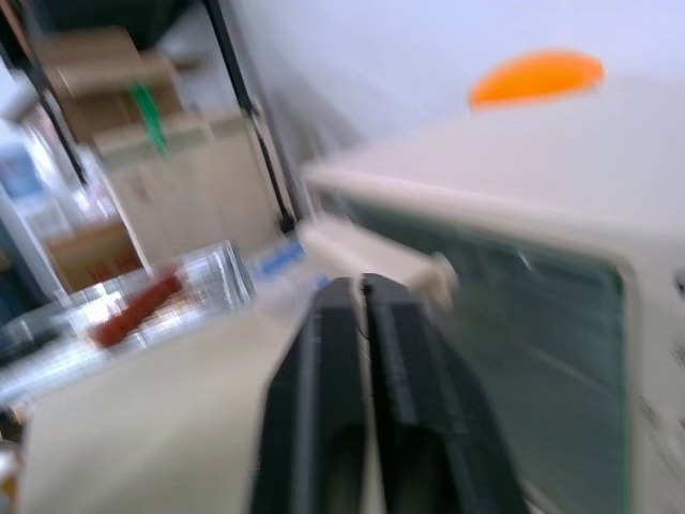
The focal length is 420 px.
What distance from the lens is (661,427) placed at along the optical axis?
0.500 ft

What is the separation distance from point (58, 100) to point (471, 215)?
958 millimetres

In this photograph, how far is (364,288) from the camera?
0.085 metres

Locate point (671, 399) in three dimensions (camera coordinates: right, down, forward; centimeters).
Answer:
(11.6, 5.0, 14.5)

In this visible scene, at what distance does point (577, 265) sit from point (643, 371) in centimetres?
4.4

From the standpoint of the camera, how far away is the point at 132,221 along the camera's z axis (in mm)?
903

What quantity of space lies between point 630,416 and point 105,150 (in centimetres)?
96.4

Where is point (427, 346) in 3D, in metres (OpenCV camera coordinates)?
(0.015, 0.014, 0.067)

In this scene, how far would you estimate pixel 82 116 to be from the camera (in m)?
0.876

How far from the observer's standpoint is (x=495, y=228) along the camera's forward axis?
187 millimetres

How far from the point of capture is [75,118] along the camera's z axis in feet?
2.853

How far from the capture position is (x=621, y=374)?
163 millimetres

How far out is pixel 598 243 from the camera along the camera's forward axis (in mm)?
145

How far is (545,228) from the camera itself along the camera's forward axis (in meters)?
0.163

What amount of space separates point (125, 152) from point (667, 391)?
3.174 ft

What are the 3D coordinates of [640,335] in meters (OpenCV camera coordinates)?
(0.107, 0.028, 0.146)
